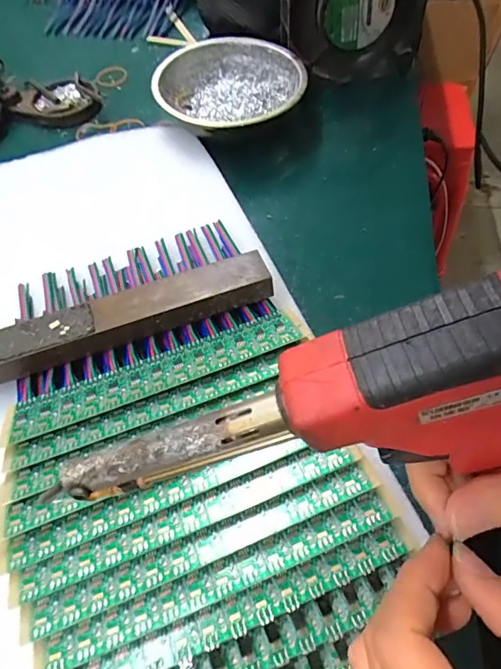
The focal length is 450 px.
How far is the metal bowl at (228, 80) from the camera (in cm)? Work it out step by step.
Edge pixels: (153, 98), (306, 68)
Actual size ≈ 13.9 cm
Size in pixels = √((306 - 153)² + (98 - 68)²) = 156 px
Distance from the camera = focal length · actual size / size in pixels = 450 · 13.9 / 156 = 40.1 cm
